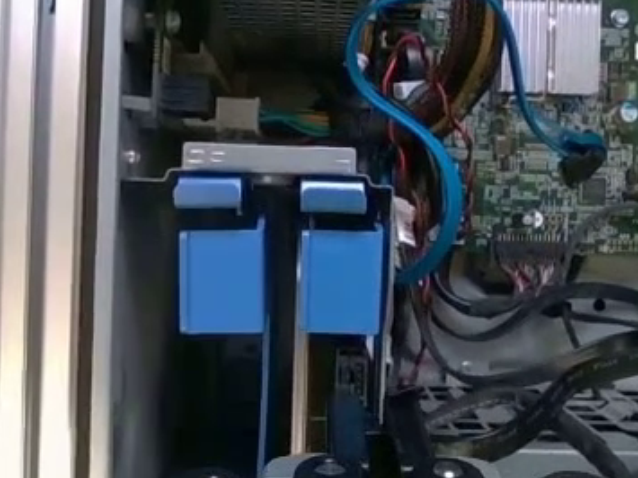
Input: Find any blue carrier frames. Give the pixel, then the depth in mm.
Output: [281, 272], 192 millimeters
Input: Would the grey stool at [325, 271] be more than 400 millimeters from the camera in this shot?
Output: This image doesn't seem to have a grey stool in it.
